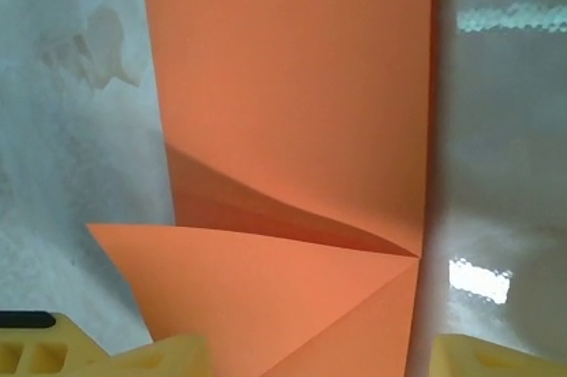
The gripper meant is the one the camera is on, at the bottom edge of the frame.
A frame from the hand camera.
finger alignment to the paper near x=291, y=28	Left 1cm, up 5cm
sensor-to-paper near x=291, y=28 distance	12cm
